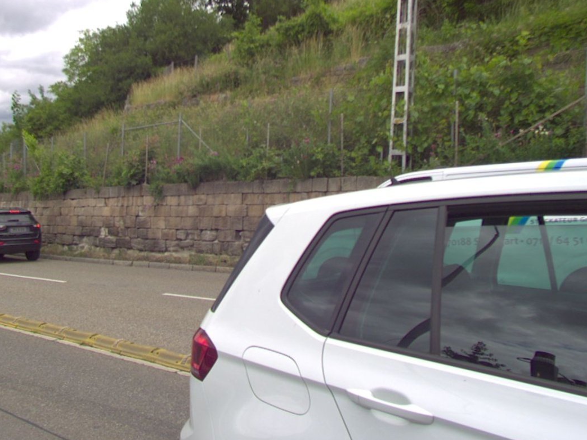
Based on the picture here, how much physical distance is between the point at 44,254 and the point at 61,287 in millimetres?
5723

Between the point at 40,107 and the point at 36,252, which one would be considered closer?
the point at 36,252

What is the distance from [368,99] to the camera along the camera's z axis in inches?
502

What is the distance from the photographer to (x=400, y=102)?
39.0 ft

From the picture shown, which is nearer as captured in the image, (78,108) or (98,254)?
(98,254)

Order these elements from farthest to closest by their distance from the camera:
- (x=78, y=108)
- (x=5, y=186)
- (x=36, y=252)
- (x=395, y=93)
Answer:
(x=78, y=108) > (x=5, y=186) > (x=36, y=252) > (x=395, y=93)

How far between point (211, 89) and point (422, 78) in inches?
443

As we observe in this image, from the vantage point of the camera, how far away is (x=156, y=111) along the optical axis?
22112 millimetres

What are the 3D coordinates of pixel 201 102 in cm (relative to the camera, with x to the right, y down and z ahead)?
(-329, -412, 1978)

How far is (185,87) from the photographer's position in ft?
72.4

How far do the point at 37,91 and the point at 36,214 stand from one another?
914 inches

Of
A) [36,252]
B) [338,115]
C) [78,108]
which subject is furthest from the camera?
[78,108]

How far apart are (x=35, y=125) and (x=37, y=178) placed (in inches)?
460

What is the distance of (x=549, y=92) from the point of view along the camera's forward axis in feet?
36.3

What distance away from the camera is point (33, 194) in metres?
18.9

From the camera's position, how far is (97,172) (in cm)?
1835

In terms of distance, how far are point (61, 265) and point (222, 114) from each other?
6639 millimetres

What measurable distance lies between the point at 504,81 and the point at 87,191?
11.8 metres

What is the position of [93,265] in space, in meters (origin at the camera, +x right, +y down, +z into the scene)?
(-5.69, 1.28, 15.41)

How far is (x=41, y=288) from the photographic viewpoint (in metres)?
10.7

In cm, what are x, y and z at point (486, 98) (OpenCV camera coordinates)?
(372, -232, 1153)

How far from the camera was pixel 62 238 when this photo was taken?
1770cm

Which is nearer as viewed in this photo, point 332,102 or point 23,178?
point 332,102
